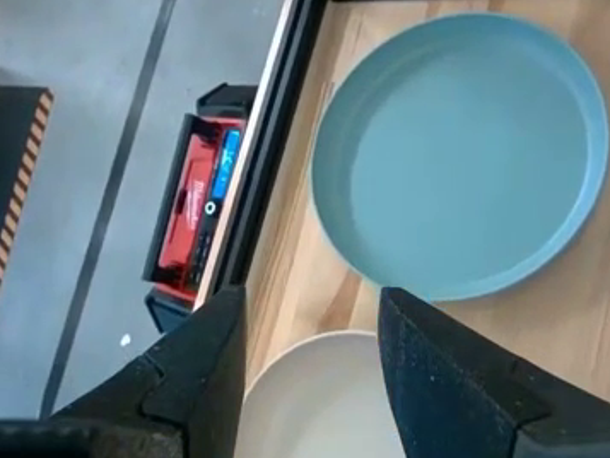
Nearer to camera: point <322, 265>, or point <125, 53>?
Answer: point <322, 265>
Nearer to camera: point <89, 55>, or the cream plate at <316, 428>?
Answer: cream plate at <316, 428>
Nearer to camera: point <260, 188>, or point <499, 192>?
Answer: point <499, 192>
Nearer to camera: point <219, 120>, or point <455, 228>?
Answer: point <455, 228>
